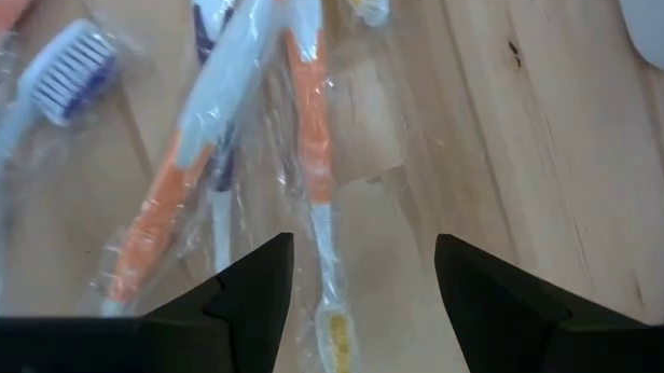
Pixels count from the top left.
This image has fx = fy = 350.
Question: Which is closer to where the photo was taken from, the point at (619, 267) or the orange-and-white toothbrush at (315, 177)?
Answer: orange-and-white toothbrush at (315, 177)

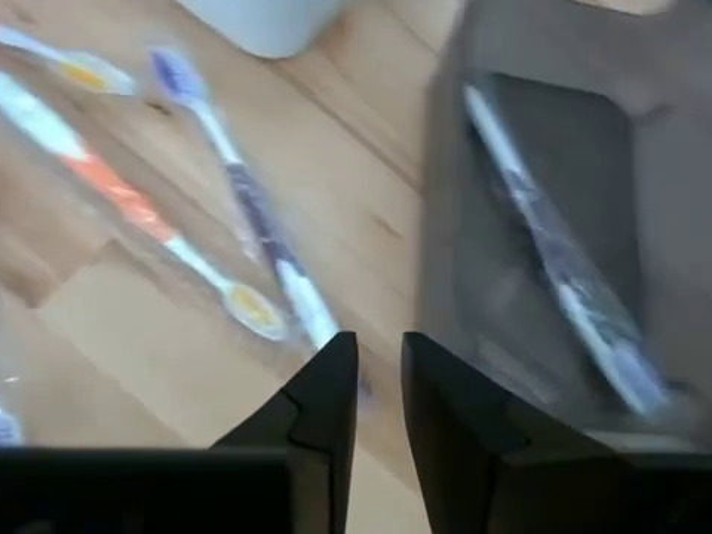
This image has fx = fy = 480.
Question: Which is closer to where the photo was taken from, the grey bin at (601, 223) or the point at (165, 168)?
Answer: point at (165, 168)

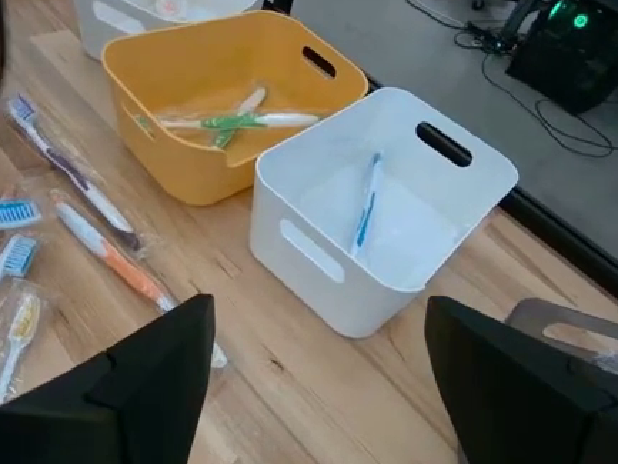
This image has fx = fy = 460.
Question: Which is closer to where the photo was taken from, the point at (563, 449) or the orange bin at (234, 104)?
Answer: point at (563, 449)

